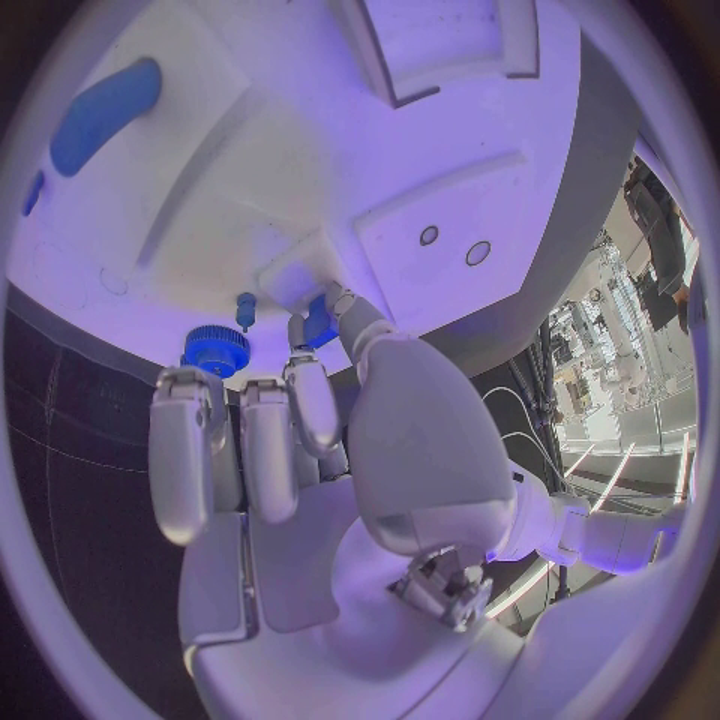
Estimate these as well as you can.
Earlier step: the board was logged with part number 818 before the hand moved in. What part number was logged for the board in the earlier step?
818
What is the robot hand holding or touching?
A small blue block-like piece
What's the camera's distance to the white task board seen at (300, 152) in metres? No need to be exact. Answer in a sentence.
The depth is 0.07m.
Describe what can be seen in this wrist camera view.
A pale robot hand with jointed fingers reaches toward a white board that has several blue parts on it, including a toothed wheel. Purple-tinted light falls over the hand and board. A cluttered room with bright strip lights shows at the right.
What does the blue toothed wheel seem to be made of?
Plastic, by the look of it
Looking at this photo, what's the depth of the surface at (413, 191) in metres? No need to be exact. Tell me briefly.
0.10m.
